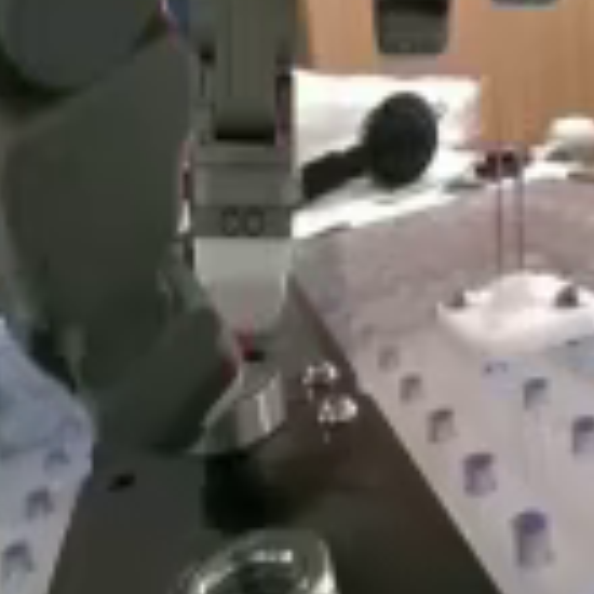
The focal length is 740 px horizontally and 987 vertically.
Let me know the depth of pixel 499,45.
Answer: 102.8 inches
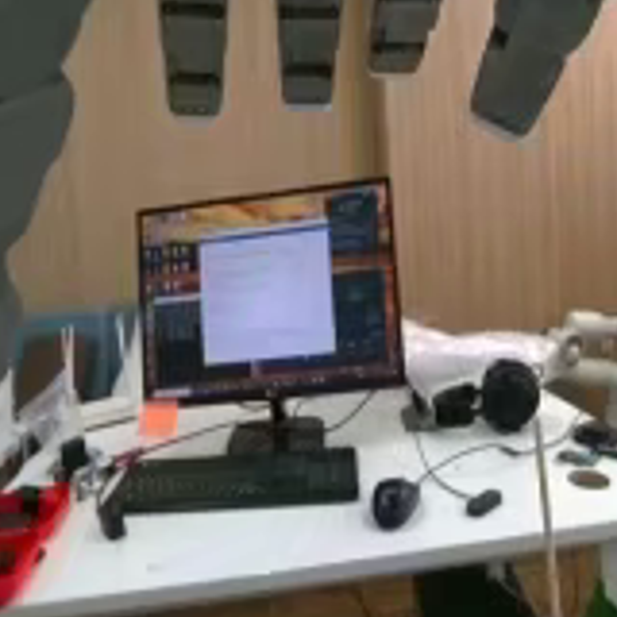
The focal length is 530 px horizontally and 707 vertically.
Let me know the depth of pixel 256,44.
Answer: 104.0 inches
